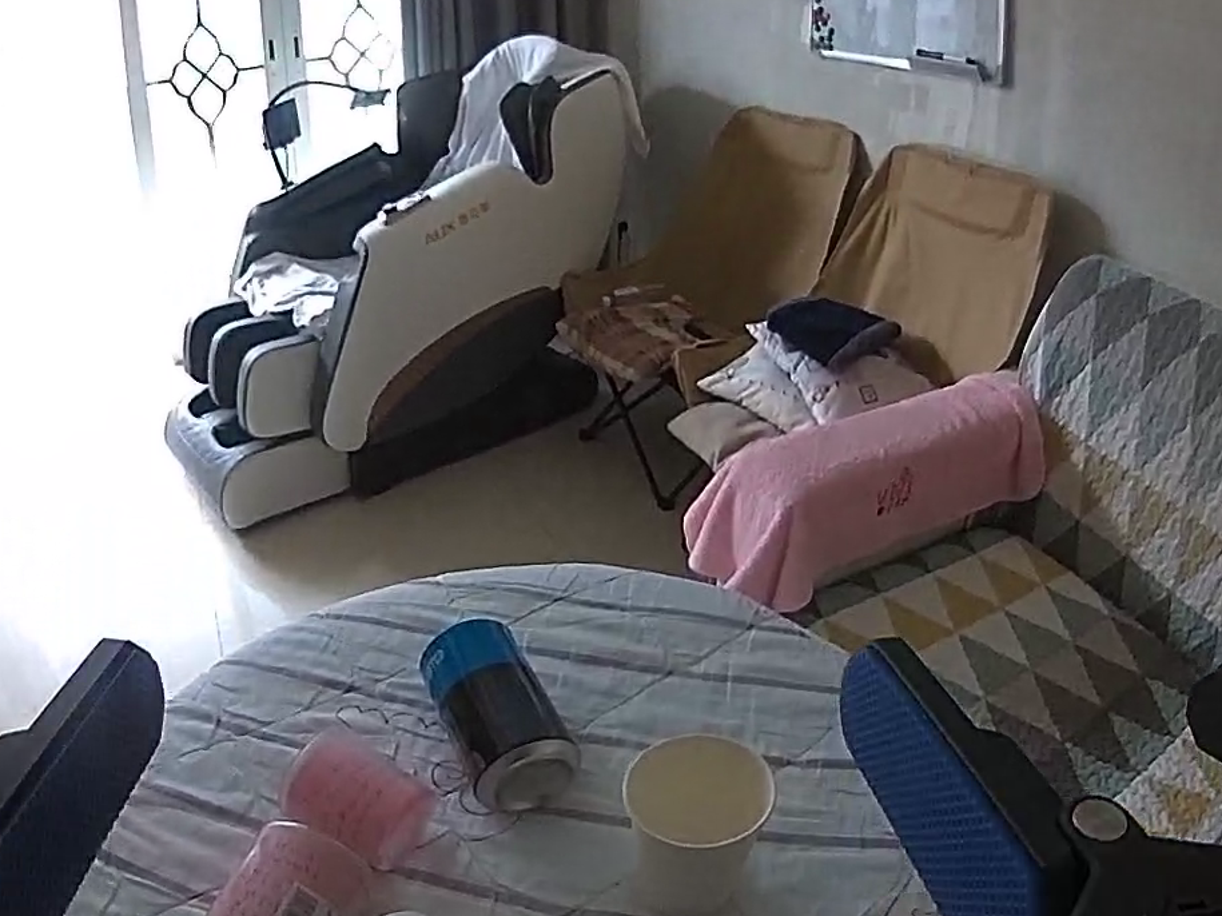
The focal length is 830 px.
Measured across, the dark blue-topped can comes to 6.1 cm.
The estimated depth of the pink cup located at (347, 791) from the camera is 40.3 cm.
